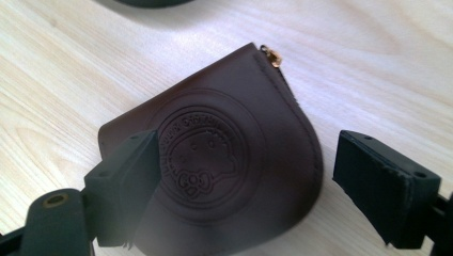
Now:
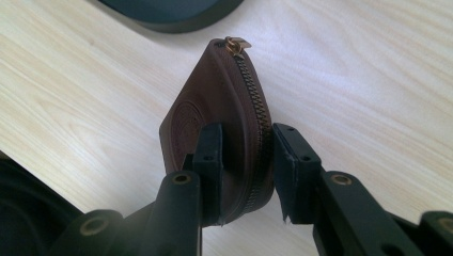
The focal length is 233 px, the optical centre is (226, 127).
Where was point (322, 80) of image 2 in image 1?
[360, 62]
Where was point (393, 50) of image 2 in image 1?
out of view
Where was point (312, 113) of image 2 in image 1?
[347, 110]
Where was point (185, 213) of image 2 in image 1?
on the gripper
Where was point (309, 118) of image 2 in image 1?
[342, 118]
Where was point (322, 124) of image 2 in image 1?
[362, 126]
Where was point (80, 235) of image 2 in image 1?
on the gripper
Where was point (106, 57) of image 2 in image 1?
[70, 40]
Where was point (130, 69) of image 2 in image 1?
[99, 55]
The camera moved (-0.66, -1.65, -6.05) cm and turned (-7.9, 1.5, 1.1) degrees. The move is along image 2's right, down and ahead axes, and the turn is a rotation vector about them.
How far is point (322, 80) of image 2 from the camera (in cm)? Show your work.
In image 1: (360, 62)
Lens distortion: small
Without the rotation = (360, 62) rotated by (7.9, -1.5, -1.1) degrees = (357, 24)
Disparity in y = 24 - 80 = -56 px
Pixels from centre = 24 - 127 = -103 px
Depth = (focal length * move down - pixels from centre * move ahead) / disparity = (233 * (-1.65) - (-103) * (-6.05)) / (-56) = (-384.45 - 623.15) / (-56) = -1007.6 / (-56) = 18.0 cm
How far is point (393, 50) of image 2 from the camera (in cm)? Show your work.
In image 1: out of view, so can't triangulate
Depth: about 17.0 cm
